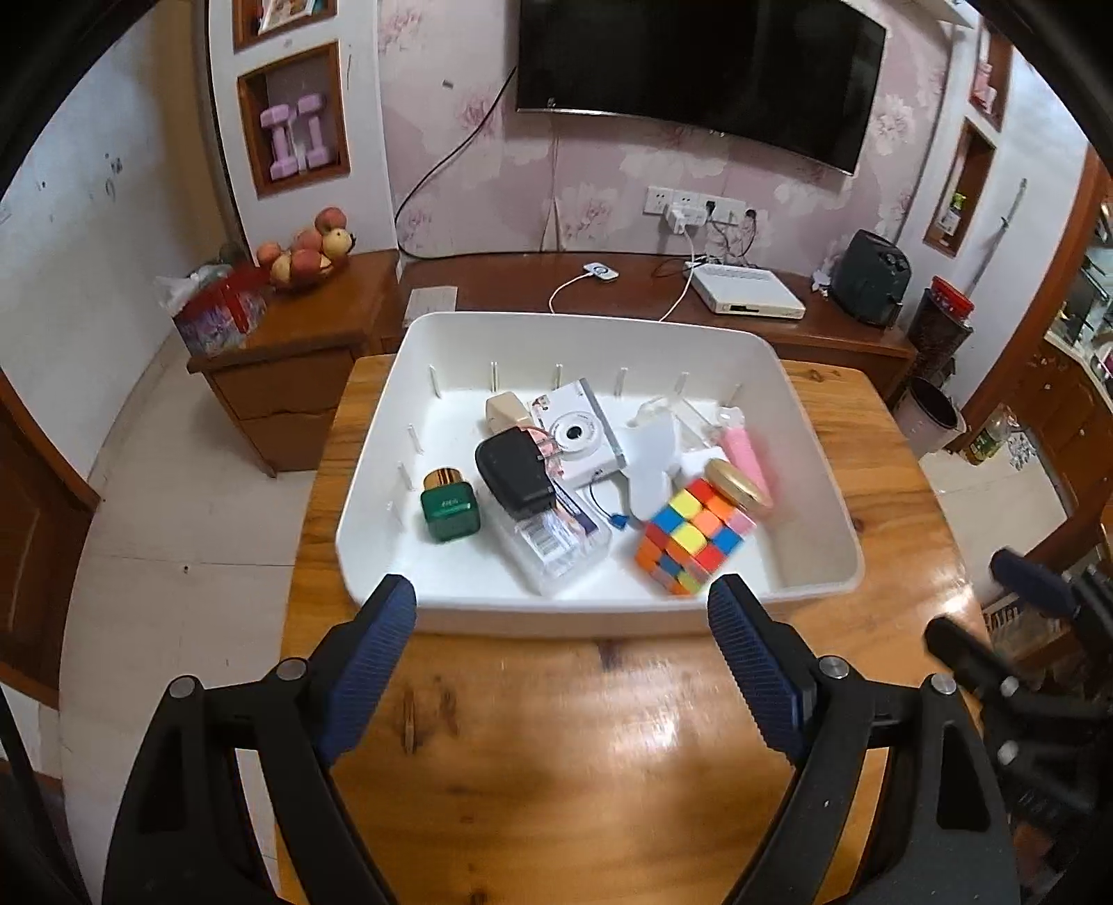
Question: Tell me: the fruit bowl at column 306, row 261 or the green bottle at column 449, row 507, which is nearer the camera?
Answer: The green bottle is in front.

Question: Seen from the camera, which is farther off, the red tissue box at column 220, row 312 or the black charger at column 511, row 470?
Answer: The more distant is the red tissue box.

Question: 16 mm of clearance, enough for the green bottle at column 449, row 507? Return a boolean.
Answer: false

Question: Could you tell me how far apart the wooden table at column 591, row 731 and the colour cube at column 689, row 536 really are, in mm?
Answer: I'd say 136 mm.

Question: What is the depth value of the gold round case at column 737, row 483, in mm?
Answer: The gold round case at column 737, row 483 sits about 265 mm away.

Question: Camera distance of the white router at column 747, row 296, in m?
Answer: Depth: 1.02 m.

